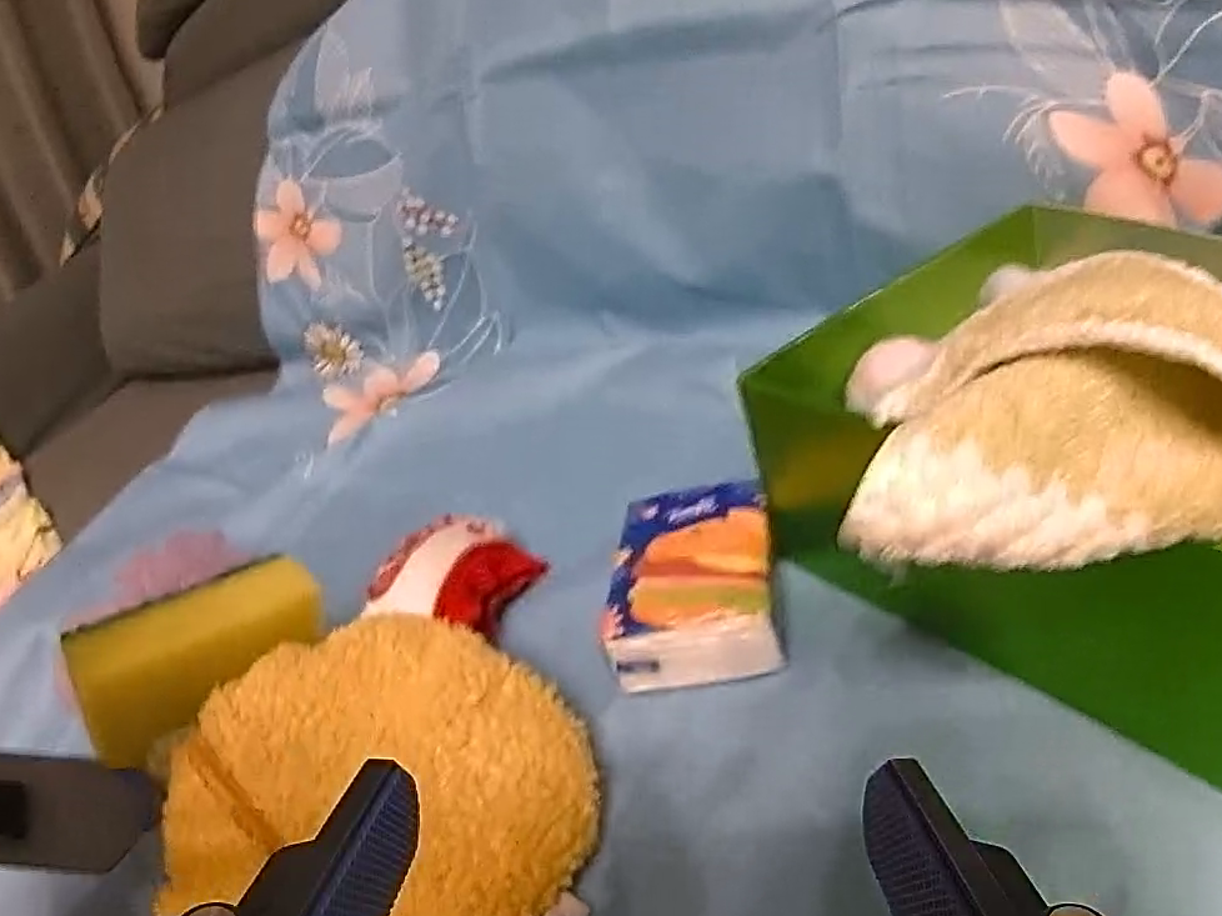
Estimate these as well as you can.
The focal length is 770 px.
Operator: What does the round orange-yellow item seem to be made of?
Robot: It seems to be made of soft, fluffy plush fabric.
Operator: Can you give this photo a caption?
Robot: A gripper hovers over soft items and a small packet on a blue floral cloth, beside an open green container.
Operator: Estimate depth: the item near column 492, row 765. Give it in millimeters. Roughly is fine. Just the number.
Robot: 190
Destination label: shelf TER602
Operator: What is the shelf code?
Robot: TER602
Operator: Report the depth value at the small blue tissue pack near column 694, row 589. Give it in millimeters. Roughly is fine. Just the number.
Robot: 223
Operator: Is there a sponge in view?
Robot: Yes, a yellow sponge with a dark side is on the left.
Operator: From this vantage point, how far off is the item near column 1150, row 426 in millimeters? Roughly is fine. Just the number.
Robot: 118
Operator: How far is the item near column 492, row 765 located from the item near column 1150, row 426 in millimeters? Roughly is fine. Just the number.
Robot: 169
